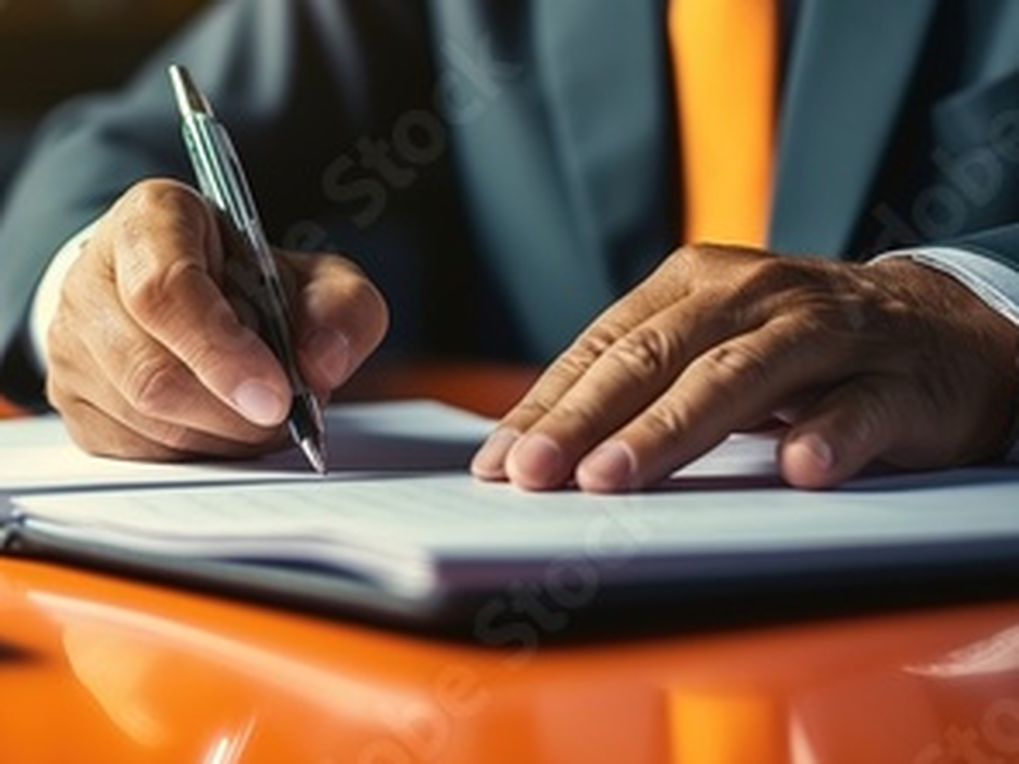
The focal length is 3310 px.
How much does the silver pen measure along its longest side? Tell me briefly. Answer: 151 mm or so.
